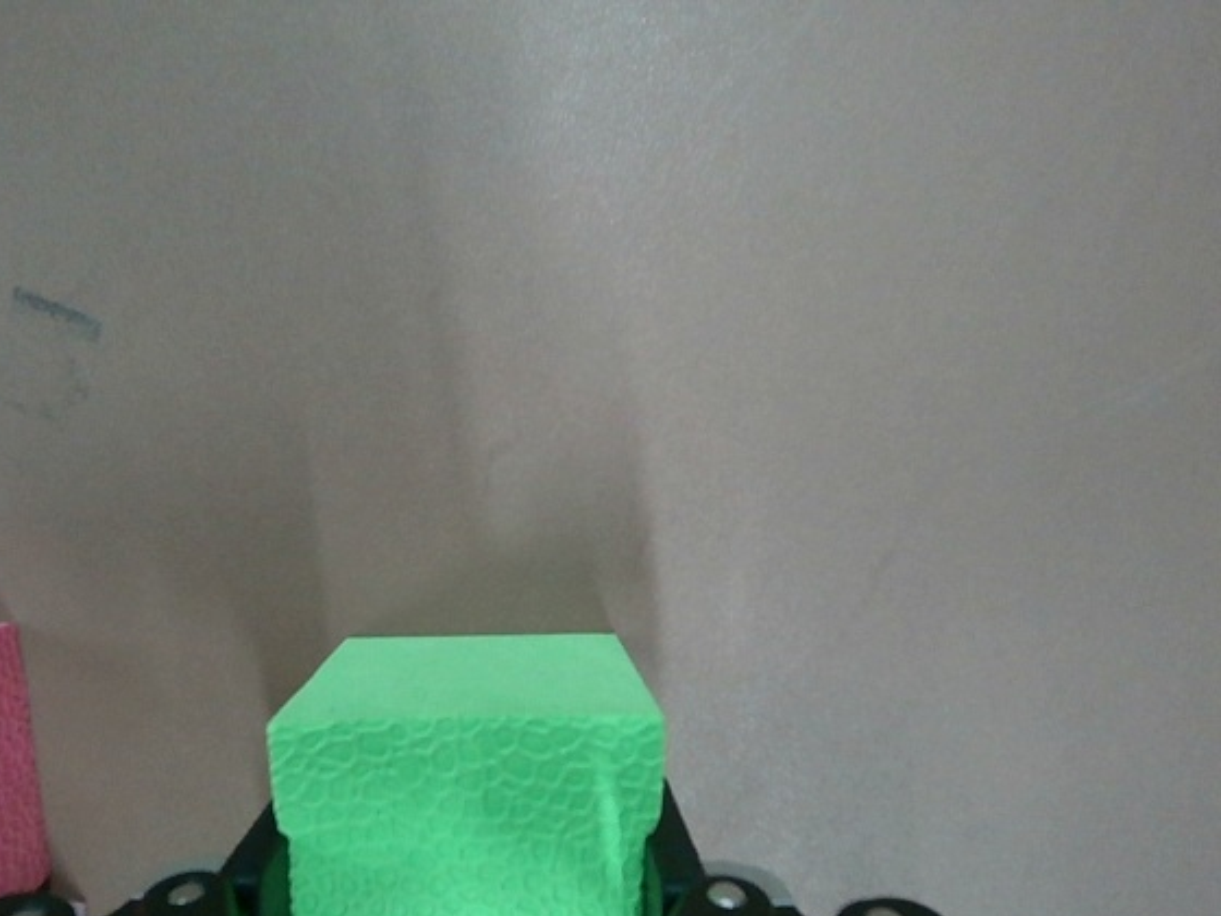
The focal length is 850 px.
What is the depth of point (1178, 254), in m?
0.182
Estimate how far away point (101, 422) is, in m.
0.182
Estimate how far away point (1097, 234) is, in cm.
18.1
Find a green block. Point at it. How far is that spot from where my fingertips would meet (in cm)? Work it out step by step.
Where the fingertips would meet: pixel (477, 852), depth ~ 16.4 cm
Green block: pixel (467, 784), depth ~ 12.9 cm
Forward = object depth - fingertip depth = 12.9 - 16.4 = -3.5 cm
Right of the fingertips ~ 0.1 cm
Down from the fingertips ~ -2.4 cm
Distance = sqrt(forward**2 + right**2 + down**2) = sqrt((-3.5)**2 + 0.1**2 + (-2.4)**2) = 4.2 cm
